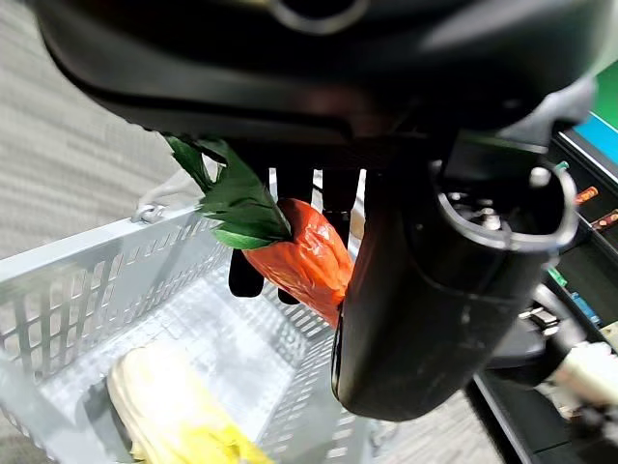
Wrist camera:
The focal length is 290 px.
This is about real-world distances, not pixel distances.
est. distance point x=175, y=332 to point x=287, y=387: 18.1 centimetres
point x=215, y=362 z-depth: 41.3 centimetres
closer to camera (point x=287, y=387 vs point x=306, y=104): Point x=306, y=104
